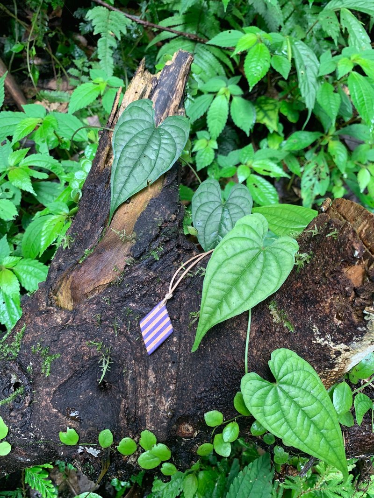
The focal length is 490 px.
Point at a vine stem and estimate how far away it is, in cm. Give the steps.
Position in the image: (247, 340)
Edge pixels: (245, 372), (249, 308)
Span in pixels = √((249 − 245)² + (372 − 308)²) = 64 px
Physical span ≈ 5.6 cm
Depth = focal length × physical span ÷ span in pixels = 490 × 5.6 ÷ 64 = 42.9 cm
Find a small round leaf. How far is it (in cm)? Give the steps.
Position in the image: (342, 398)
Edge pixels: (341, 414), (343, 382)
Span in pixels = √((343 − 341)² + (414 − 382)²) = 32 px
Physical span ≈ 2.8 cm
Depth = focal length × physical span ÷ span in pixels = 490 × 2.8 ÷ 32 = 42.9 cm
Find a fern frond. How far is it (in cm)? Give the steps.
Position in the image: (107, 33)
Edge pixels: (105, 7), (108, 75)
Span in pixels = √((108 − 105)² + (75 − 7)²) = 68 px
Physical span ≈ 11.1 cm
Depth = focal length × physical span ÷ span in pixels = 490 × 11.1 ÷ 68 = 80.0 cm
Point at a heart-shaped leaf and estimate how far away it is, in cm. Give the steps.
Position in the image: (243, 272)
Edge pixels: (192, 349), (268, 225)
Span in pixels = √((268 − 192)² + (349 − 225)²) = 145 px
Physical span ≈ 12.2 cm
Depth = focal length × physical span ÷ span in pixels = 490 × 12.2 ÷ 145 = 41.2 cm
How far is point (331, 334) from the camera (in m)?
0.39
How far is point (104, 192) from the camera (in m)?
0.54
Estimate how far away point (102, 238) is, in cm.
51.7
